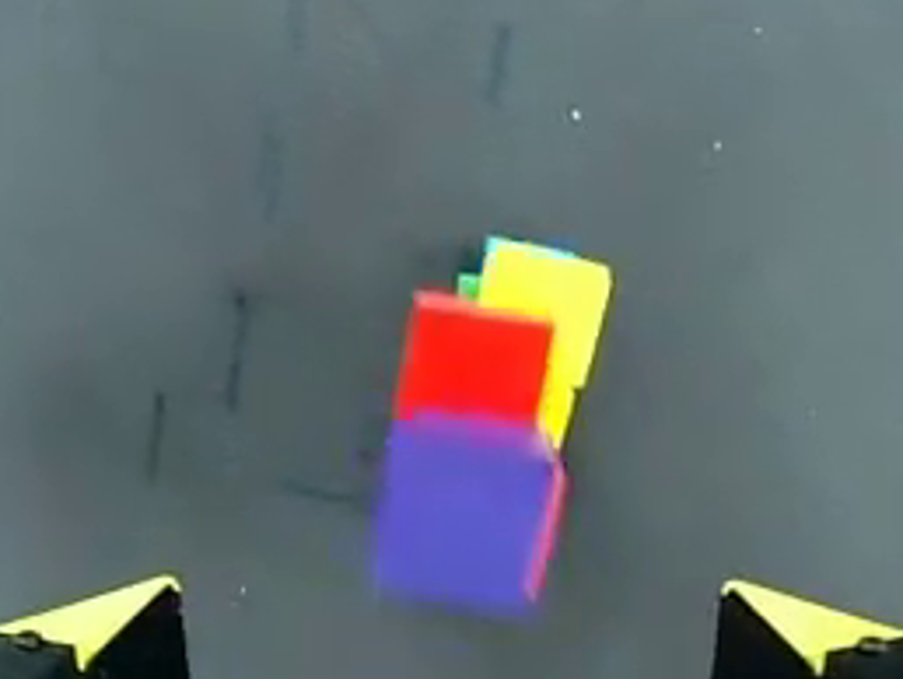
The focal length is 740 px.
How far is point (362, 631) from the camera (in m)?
0.281
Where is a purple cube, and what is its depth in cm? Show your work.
Location: (470, 484)
Edge pixels: (378, 501), (555, 526)
Apparent size = sqrt((555 - 378)^2 + (526 - 501)^2) = 179 px
Physical size ≈ 3.8 cm
Depth = focal length * physical size / apparent size = 740 * 3.8 / 179 = 15.7 cm
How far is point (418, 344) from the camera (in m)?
0.183
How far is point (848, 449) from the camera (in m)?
0.258
